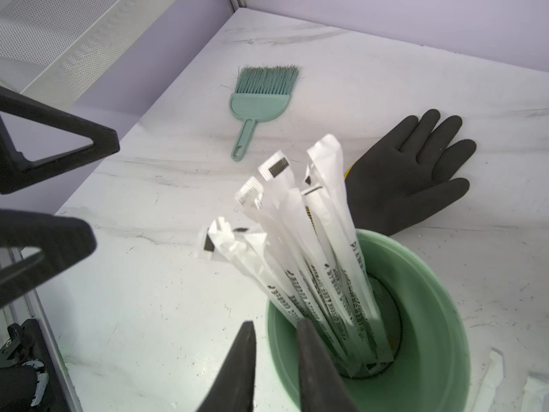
How much left-right adjustment before the fingers are lined up with the green hand brush in metres? Reply in plain English. Measured left/right from the fingertips, the green hand brush sits 0.027 metres to the left.
How deep is the green hand brush relative to the fingertips, in the gripper's pointing direction in metres? Reply in plain English. Depth-wise, along the approach, the green hand brush lies in front of the fingers by 0.395 metres.
